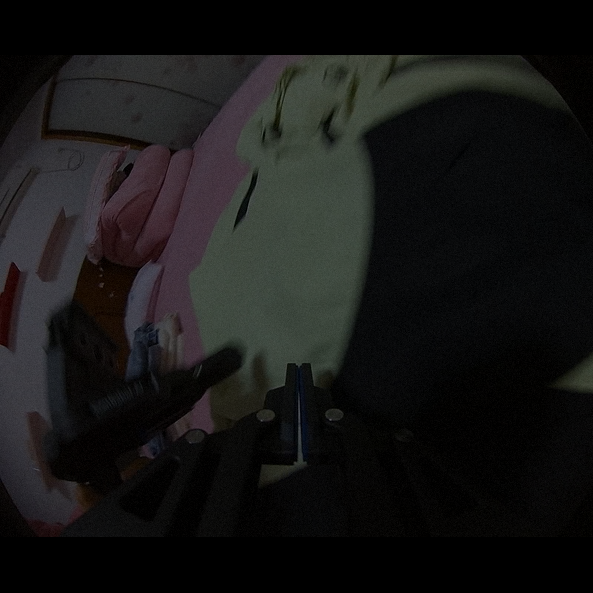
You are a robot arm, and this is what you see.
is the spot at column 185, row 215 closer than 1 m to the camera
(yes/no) yes
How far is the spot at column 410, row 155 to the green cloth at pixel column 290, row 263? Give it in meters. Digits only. 0.115
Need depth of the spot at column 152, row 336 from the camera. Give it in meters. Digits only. 0.397
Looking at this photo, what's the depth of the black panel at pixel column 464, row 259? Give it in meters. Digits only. 0.079
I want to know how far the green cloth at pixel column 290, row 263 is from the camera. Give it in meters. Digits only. 0.169
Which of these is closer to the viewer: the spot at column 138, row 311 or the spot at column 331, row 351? spot at column 331, row 351
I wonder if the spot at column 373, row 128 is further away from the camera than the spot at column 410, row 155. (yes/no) yes
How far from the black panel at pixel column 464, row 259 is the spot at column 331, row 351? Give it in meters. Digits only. 0.091
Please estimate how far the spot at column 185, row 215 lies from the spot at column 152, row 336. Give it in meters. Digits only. 0.459
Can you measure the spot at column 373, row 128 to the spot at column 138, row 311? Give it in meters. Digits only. 0.922
